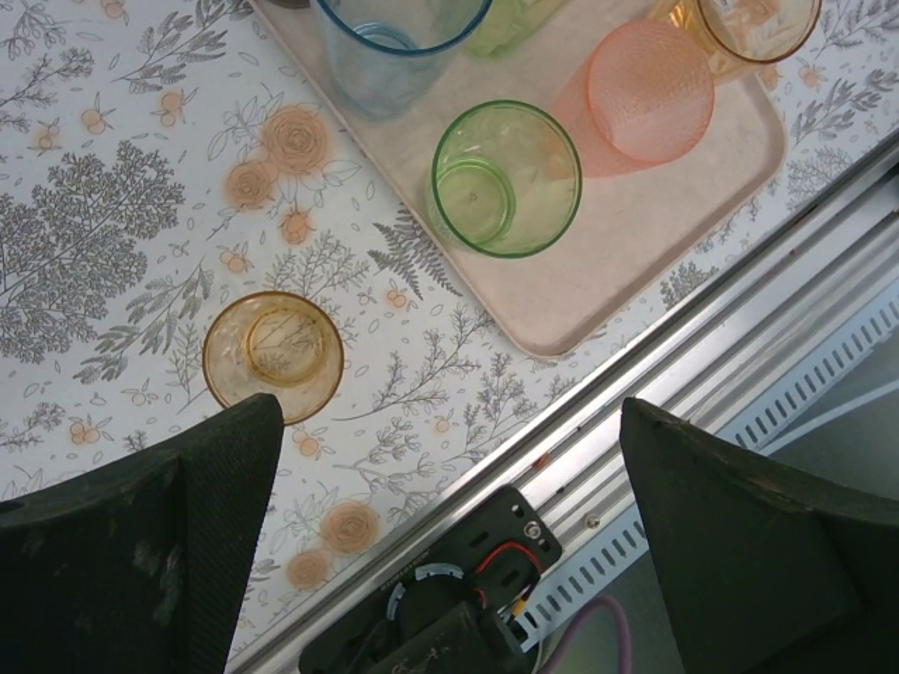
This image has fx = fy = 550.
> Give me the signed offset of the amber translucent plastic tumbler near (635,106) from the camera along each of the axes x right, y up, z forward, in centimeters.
(10.3, 12.5, 29.3)
